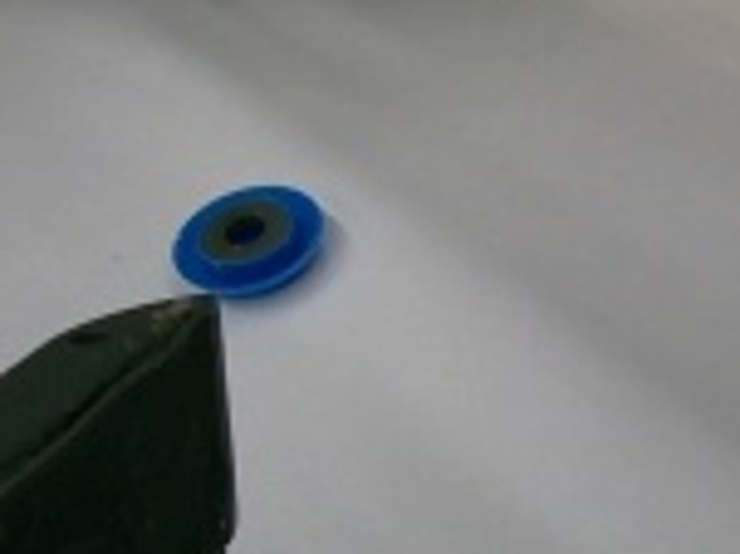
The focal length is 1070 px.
1. the point at (737,125) or the point at (517,531) nearer to camera
Tell me briefly.
The closer one is the point at (517,531).
2. Estimate the distance from the camera to the point at (502,120). Roughly is fine. Tell me briefly.
It's about 24 cm away.
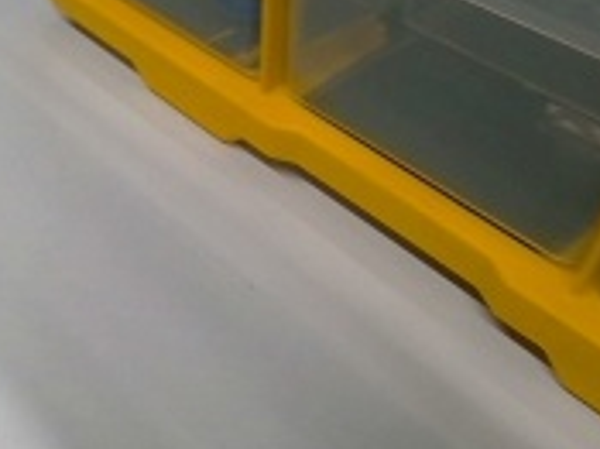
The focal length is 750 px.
3. the point at (550,118) or the point at (84,251) nearer to camera
Tell me briefly.
The closer one is the point at (550,118).
4. Estimate the distance from the camera to the point at (156,29). Roughly is fine. Tell me briefly.
It's about 29 cm away.
